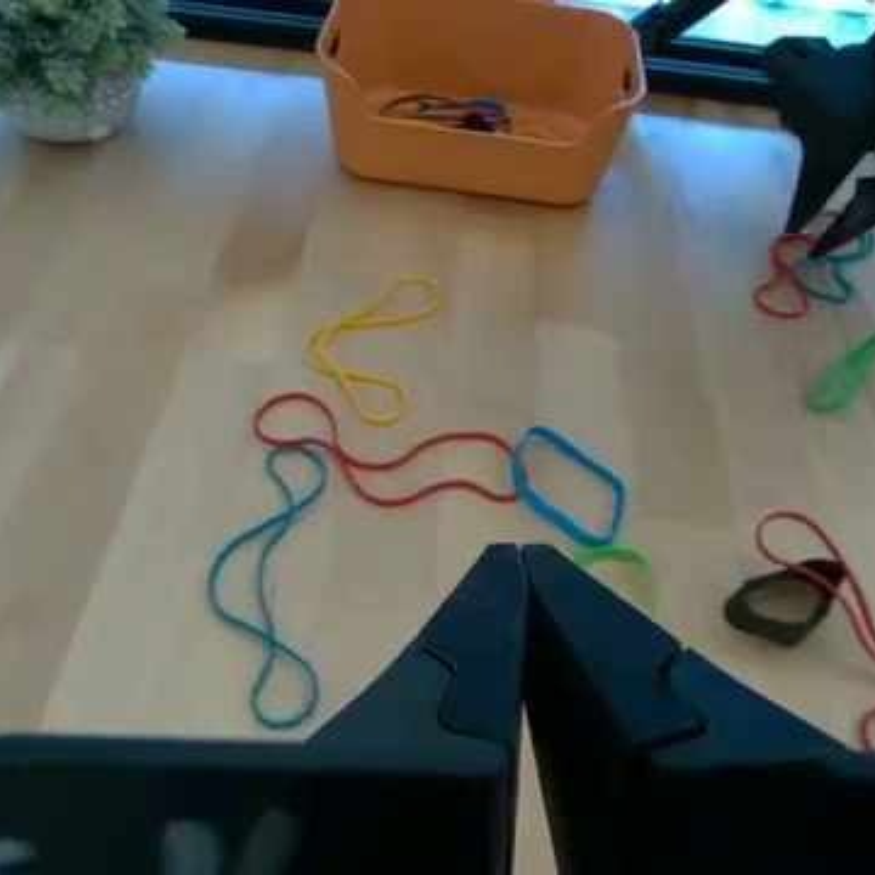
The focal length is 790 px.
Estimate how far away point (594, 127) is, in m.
0.472
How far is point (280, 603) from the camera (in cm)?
32.6
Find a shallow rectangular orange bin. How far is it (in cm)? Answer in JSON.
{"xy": [533, 57], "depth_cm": 57.1}
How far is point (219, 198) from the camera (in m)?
0.502
